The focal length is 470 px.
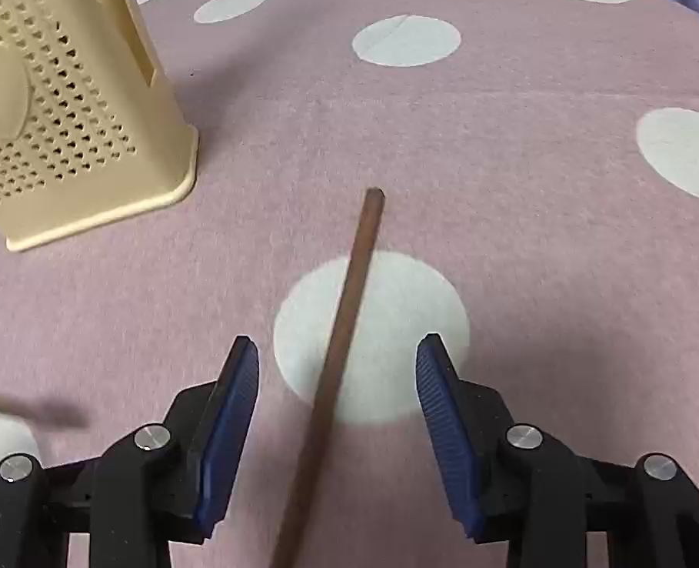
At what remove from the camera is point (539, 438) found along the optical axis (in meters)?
0.079

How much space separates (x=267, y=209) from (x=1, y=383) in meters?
0.160

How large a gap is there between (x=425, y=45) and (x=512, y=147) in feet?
0.348

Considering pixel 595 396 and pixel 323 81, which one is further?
pixel 323 81

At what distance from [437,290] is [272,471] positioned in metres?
0.087

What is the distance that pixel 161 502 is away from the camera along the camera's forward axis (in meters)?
0.069

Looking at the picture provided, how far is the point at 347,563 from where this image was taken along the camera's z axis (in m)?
0.127

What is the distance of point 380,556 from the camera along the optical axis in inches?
4.98

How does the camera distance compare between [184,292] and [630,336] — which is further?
[184,292]

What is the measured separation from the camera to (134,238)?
0.712 feet

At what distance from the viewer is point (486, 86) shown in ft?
0.757

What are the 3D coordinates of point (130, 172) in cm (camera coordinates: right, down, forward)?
(-10.6, -5.1, 20.6)

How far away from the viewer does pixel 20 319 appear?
20.2cm

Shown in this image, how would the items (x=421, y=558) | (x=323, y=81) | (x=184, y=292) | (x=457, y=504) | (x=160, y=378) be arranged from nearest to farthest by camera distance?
(x=457, y=504)
(x=421, y=558)
(x=160, y=378)
(x=184, y=292)
(x=323, y=81)

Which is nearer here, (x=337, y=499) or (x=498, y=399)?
(x=498, y=399)

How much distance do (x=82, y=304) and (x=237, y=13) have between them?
27.9cm

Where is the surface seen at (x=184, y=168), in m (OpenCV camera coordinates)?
(-0.084, -0.058, 0.226)

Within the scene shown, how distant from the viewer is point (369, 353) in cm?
16.4

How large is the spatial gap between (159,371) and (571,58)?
271mm

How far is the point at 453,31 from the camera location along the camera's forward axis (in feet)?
0.876

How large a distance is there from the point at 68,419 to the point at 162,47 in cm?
30.8

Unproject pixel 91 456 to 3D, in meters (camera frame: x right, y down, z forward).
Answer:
(-0.100, 0.071, 0.158)

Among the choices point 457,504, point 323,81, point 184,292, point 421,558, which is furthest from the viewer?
point 323,81
